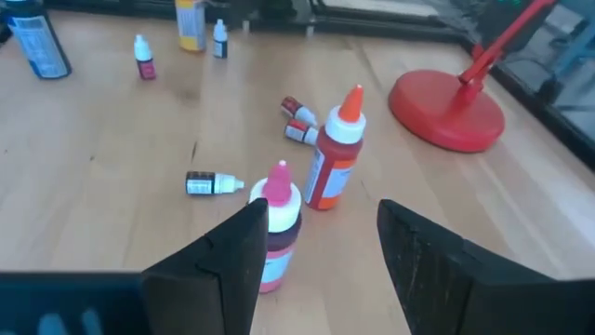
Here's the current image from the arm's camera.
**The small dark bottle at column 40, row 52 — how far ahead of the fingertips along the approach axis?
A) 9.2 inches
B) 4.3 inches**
A

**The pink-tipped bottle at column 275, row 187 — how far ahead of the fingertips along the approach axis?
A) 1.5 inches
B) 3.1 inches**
A

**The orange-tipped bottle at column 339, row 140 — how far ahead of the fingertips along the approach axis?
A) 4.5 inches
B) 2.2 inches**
A

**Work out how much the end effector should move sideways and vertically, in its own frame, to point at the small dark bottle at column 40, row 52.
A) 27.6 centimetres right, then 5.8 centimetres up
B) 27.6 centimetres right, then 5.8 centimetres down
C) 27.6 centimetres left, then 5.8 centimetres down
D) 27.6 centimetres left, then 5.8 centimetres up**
D

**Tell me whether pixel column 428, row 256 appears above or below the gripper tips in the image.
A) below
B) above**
A

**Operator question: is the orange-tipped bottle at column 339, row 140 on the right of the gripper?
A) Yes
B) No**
A

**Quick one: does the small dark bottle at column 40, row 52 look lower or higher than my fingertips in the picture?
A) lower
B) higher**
B

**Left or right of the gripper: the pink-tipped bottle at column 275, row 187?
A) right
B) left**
B

